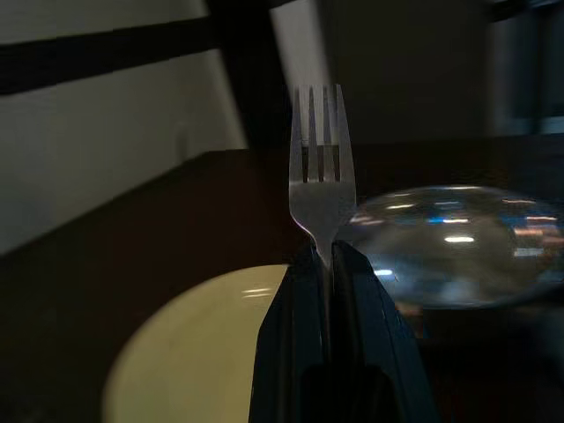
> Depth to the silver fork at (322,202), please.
115 mm
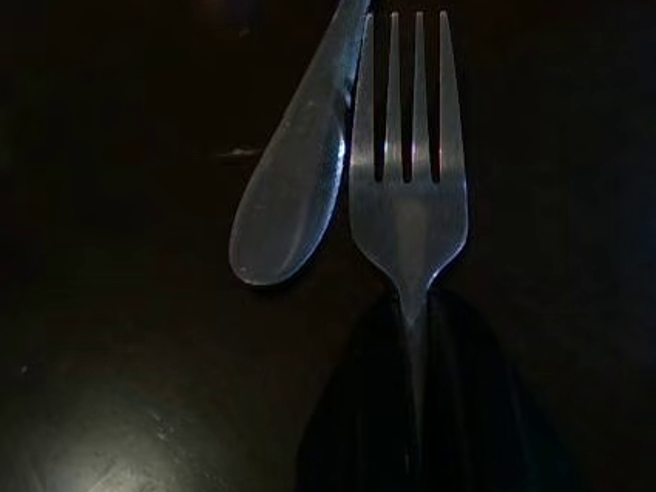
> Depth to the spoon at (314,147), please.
122 mm
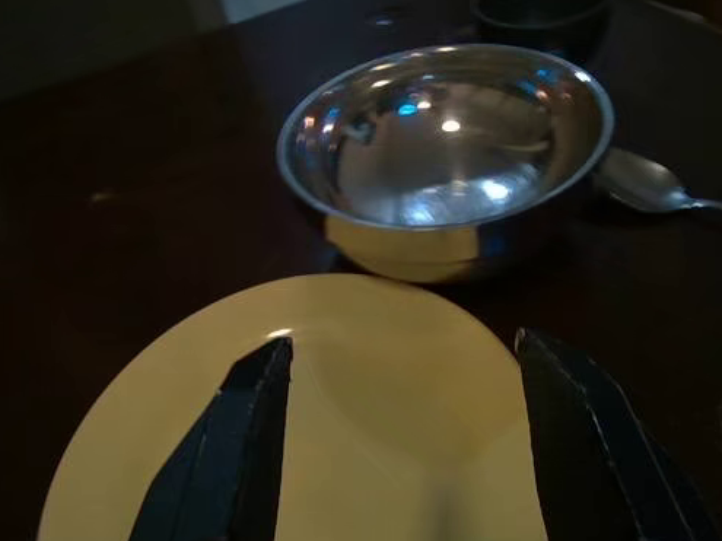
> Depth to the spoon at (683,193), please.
319 mm
